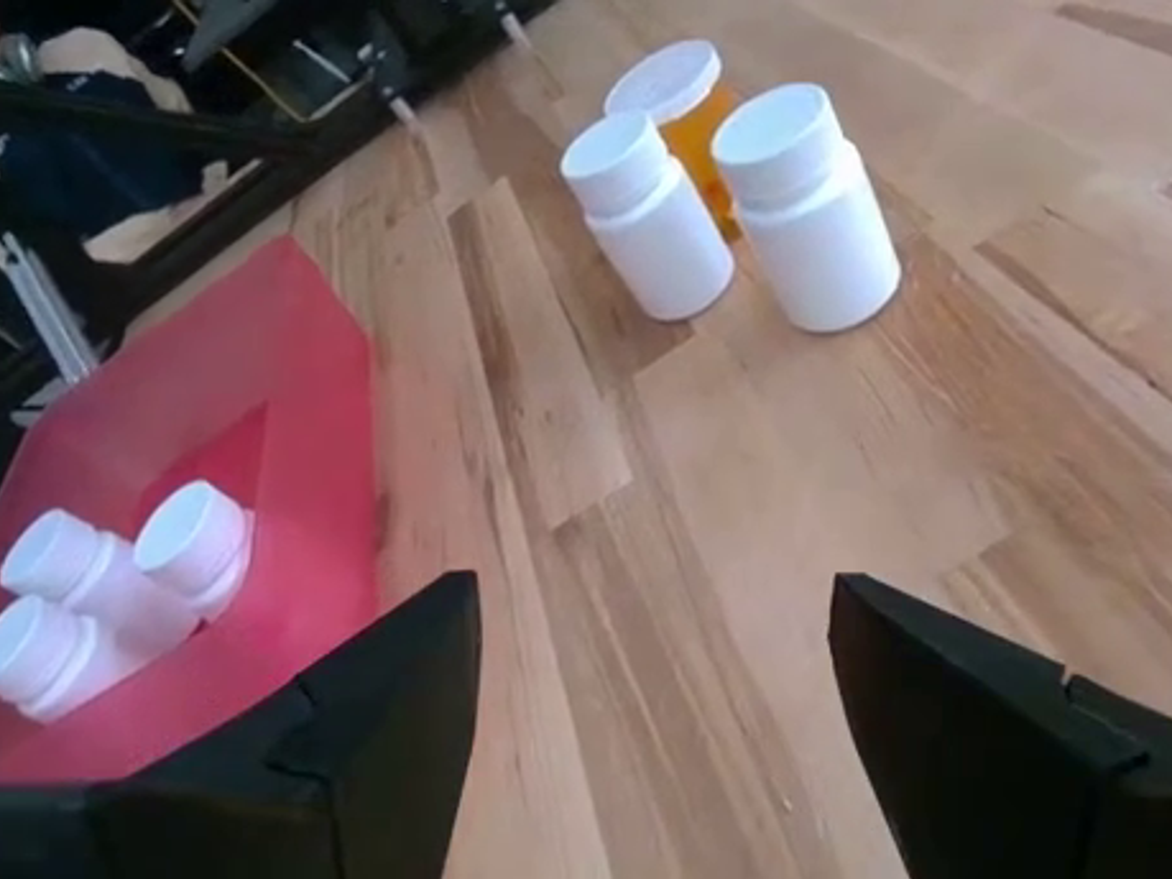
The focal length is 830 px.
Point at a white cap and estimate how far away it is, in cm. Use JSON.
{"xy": [662, 88], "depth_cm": 30.1}
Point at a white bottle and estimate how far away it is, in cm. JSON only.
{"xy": [787, 157], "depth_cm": 22.9}
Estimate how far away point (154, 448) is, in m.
0.47
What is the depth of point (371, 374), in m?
0.43
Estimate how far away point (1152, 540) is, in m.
0.19
